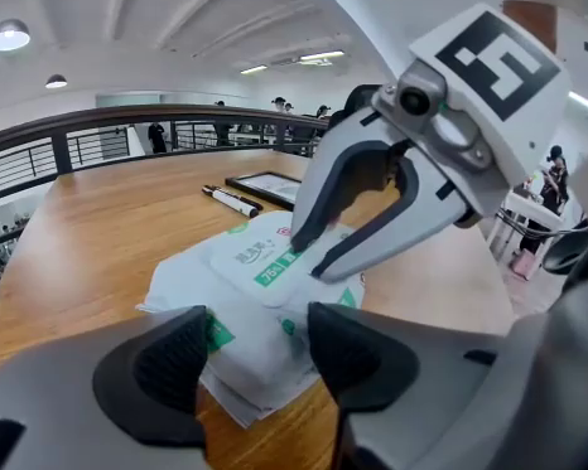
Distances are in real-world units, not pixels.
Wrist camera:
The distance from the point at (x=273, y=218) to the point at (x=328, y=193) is 9 cm.
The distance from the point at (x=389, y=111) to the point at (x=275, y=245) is 13 cm.
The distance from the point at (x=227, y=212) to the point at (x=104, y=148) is 690 cm.
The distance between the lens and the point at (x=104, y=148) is 359 cm.
